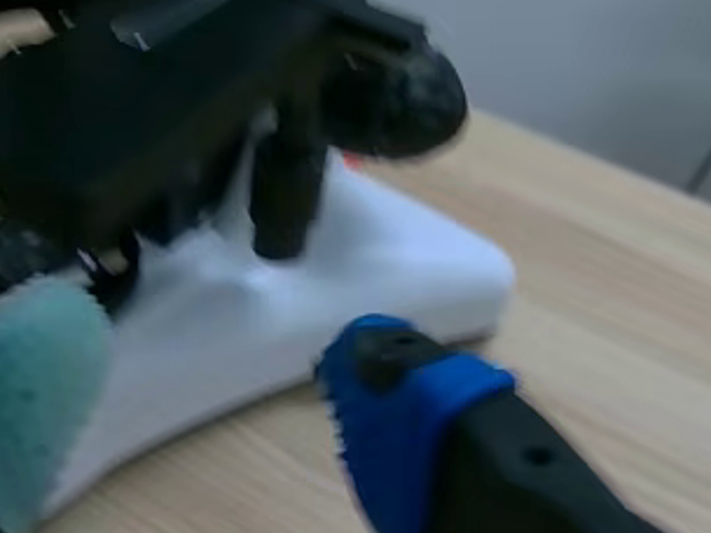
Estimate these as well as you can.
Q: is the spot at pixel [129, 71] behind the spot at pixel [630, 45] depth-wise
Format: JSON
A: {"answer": false}
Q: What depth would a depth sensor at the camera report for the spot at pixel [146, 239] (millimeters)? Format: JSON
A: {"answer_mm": 356}
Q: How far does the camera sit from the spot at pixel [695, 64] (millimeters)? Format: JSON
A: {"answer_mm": 1472}
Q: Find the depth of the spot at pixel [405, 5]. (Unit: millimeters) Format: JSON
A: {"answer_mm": 1325}
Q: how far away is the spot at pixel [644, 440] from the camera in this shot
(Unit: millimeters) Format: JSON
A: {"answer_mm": 423}
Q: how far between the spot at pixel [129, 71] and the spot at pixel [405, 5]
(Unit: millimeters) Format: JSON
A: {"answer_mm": 1134}
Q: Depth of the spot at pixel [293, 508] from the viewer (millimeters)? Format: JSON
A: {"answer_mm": 366}
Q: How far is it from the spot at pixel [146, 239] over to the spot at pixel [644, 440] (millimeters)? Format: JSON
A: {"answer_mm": 241}
